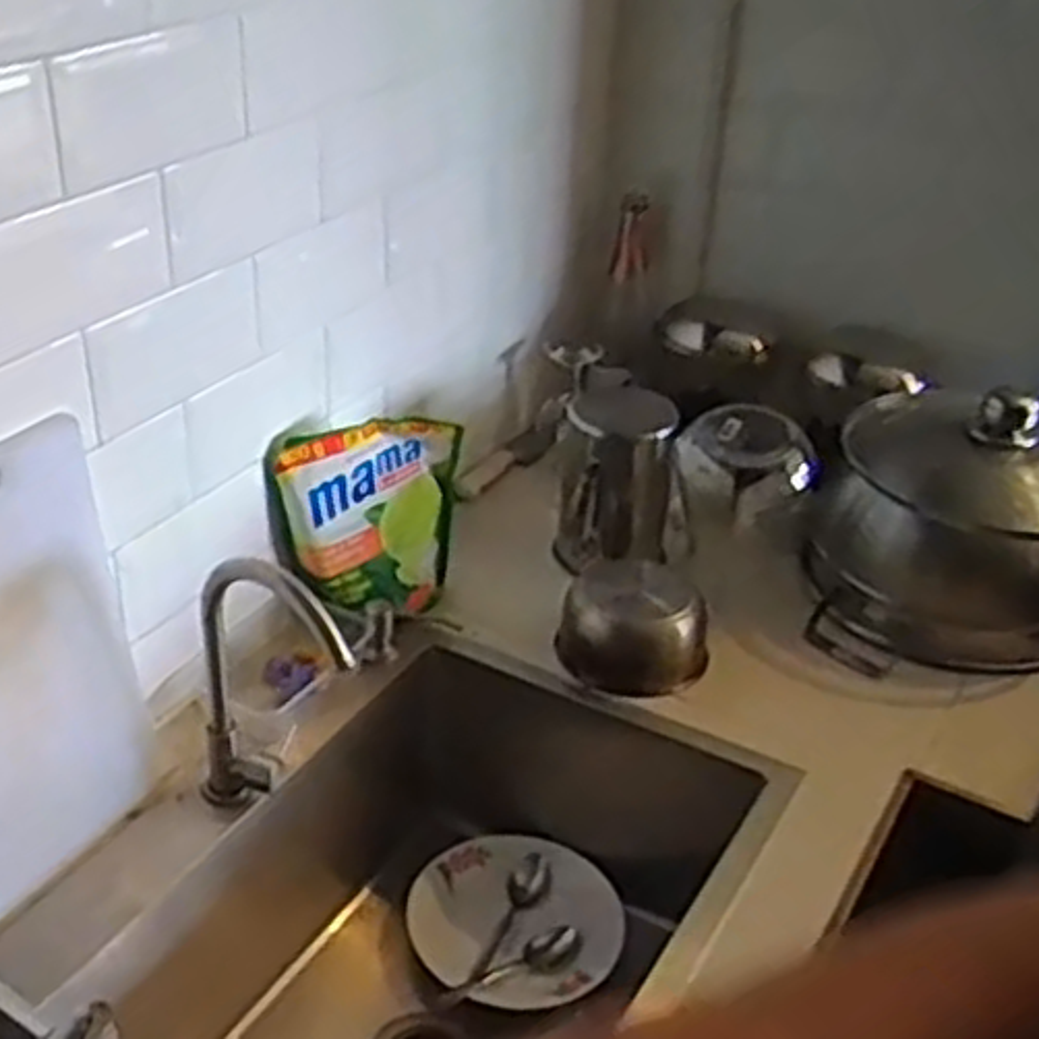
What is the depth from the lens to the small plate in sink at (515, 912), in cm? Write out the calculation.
Edges: (404, 922), (625, 922)
Actual size across the line of sight ≈ 21.3 cm
Apparent size = 625 - 404 = 221 px
Focal length ≈ 1280 px
Depth = focal length × actual size / apparent size = 1280 × 21.3 / 221 = 123.4 cm
